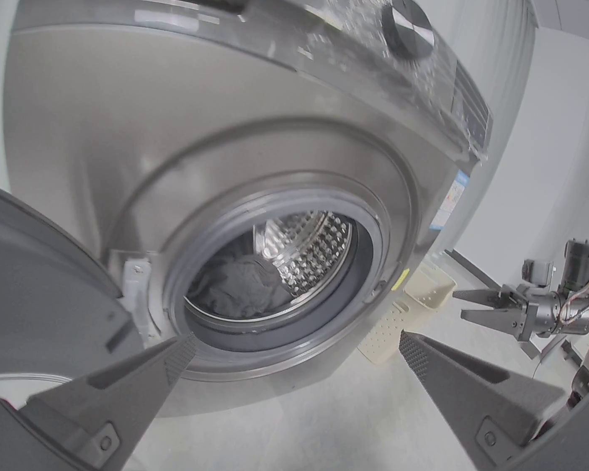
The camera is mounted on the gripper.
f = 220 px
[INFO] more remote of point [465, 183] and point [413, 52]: Point [465, 183].
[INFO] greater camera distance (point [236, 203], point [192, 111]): Point [236, 203].
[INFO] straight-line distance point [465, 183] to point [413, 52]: 288 millimetres.
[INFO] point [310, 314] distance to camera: 429 millimetres.
